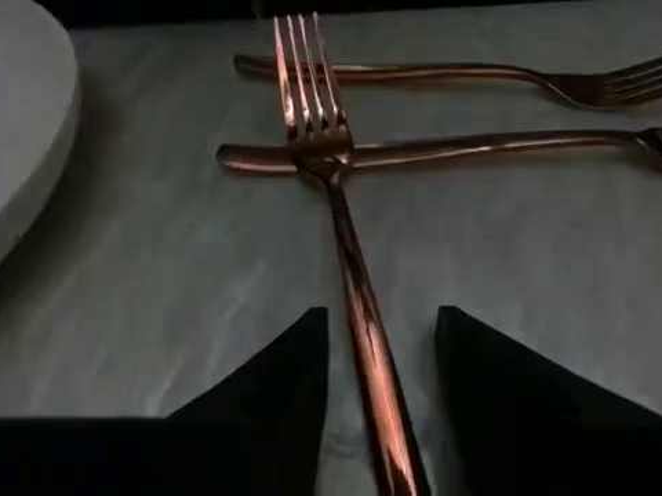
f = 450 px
Sweeping sideways from the photo's centre, which direction gets you to the fork @ (629, 87) before you hit the edge, right or left? Answer: Right
If the fork @ (629, 87) is going to bump into the slim copper utensil handle @ (248, 159) by moving sideways, it has to move which way in the picture, left or right? Answer: Left
Seen from the camera, would moving leftward make the gripper's sideways miss of the slim copper utensil handle @ (248, 159) worse? Answer: No
